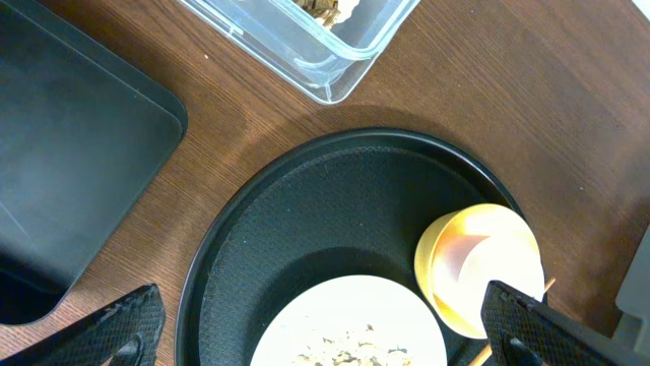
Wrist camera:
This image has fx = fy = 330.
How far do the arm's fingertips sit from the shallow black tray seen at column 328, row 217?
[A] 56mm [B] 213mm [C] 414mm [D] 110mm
[B] 213mm
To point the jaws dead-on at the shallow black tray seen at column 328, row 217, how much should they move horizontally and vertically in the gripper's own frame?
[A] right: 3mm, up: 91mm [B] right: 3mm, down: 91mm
[B] right: 3mm, down: 91mm
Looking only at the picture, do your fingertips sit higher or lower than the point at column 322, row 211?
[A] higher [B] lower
[B] lower
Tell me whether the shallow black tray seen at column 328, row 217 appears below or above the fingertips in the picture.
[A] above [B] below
[A] above
